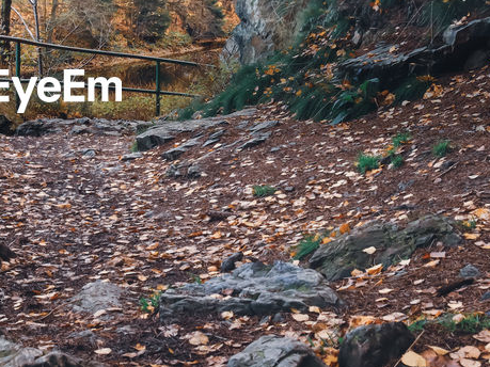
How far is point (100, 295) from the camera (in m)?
3.912
